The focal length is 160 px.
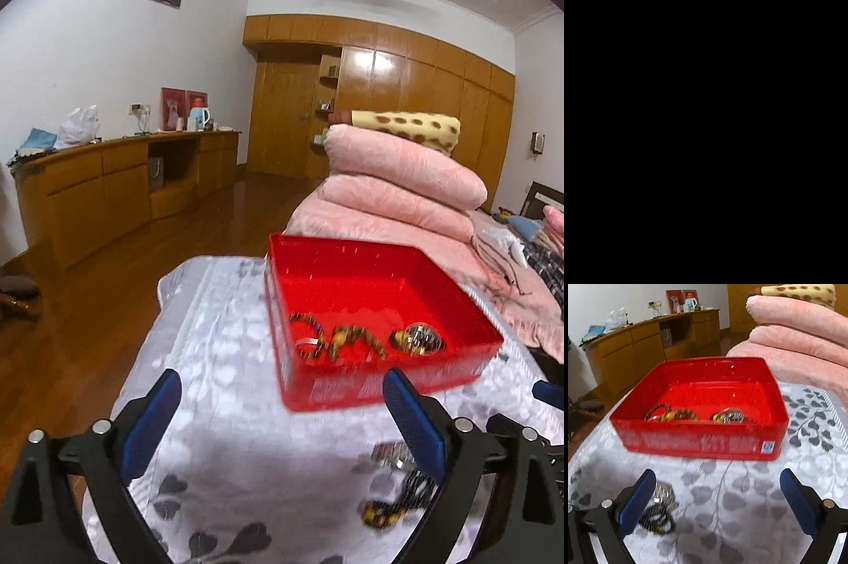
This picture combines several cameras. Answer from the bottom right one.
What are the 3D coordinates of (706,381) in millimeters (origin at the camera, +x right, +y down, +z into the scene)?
(-3, -102, 378)

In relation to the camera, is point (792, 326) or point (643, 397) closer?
point (643, 397)

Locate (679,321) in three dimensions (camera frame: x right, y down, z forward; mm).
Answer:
(-425, -1452, 1881)

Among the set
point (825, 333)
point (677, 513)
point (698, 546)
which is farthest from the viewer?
point (825, 333)

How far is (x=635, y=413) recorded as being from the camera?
0.878ft

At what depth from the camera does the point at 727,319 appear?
3242mm

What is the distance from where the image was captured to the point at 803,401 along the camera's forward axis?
0.958 ft

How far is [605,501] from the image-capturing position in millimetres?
65

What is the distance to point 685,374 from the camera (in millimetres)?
374

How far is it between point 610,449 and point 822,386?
749 millimetres

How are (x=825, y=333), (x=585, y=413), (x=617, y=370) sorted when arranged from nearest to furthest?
1. (x=825, y=333)
2. (x=585, y=413)
3. (x=617, y=370)

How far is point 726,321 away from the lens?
10.639ft

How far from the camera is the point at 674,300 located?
1911mm

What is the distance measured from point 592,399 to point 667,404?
5.683ft

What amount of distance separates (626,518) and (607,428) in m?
0.291

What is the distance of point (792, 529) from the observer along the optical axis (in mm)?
126

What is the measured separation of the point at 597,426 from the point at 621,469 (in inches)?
6.60

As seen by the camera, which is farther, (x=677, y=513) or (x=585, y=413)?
(x=585, y=413)

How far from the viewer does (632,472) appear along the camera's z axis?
20.8 cm

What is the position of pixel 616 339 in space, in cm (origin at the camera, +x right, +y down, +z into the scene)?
(-87.2, -79.4, 115.6)

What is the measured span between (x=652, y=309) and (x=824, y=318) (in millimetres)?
2135

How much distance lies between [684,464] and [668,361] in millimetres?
256
